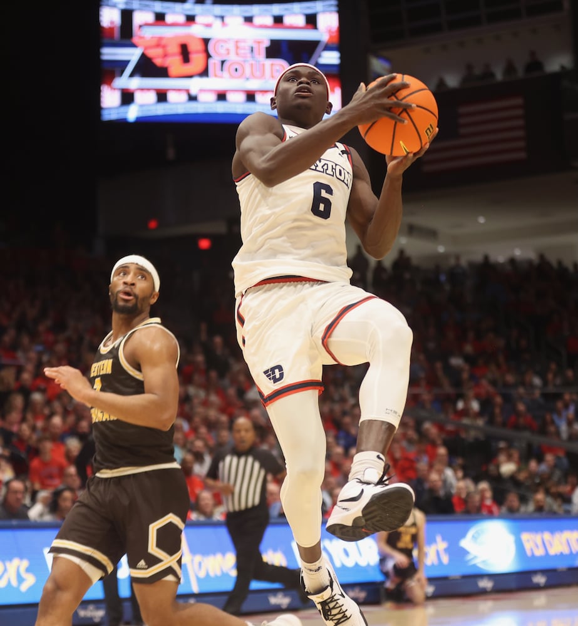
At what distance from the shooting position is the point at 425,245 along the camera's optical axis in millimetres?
25141

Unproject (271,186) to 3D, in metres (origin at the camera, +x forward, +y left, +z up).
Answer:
(3.85, 0.07, 0.53)

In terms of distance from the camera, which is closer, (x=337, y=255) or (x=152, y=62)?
(x=337, y=255)

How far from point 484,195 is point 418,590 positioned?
13.8 meters

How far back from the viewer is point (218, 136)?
68.4 feet

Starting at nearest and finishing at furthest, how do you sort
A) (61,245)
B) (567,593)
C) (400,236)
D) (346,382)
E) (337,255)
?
(337,255) → (567,593) → (346,382) → (61,245) → (400,236)

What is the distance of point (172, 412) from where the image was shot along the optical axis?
4504mm

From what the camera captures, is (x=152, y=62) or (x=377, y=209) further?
(x=152, y=62)

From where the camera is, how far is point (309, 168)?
4.11m

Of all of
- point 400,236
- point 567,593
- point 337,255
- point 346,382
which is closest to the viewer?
point 337,255

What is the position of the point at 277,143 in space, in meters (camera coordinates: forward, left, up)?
(3.97, 0.05, 0.74)

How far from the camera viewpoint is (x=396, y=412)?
363 cm

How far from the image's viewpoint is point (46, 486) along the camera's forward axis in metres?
9.84

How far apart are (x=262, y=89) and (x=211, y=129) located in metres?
2.26

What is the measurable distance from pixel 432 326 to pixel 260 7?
7.69 metres

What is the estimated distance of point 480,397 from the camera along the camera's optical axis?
16.3 meters

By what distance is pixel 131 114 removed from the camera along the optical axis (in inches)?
731

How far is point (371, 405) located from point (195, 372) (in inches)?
470

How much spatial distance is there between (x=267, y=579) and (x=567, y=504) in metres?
6.99

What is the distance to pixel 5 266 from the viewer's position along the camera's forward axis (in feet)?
60.8

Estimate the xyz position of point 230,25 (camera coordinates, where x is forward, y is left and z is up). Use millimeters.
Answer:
(18906, 1223, 5967)

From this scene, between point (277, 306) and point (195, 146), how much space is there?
62.5 feet

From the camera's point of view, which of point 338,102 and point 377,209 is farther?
point 338,102
